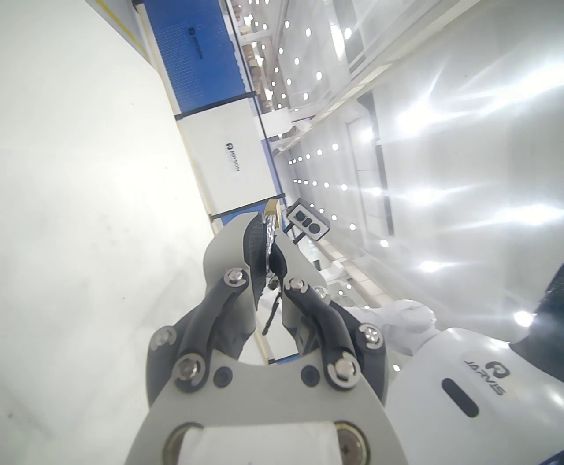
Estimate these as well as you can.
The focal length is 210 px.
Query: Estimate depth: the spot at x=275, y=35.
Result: The spot at x=275, y=35 sits about 685.7cm away.
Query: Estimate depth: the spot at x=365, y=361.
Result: The spot at x=365, y=361 sits about 6.9cm away.
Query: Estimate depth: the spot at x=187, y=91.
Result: The spot at x=187, y=91 sits about 255.1cm away.
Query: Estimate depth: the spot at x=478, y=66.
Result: The spot at x=478, y=66 sits about 294.2cm away.
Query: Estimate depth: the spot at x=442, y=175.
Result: The spot at x=442, y=175 sits about 411.5cm away.
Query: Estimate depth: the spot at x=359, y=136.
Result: The spot at x=359, y=136 sits about 591.9cm away.
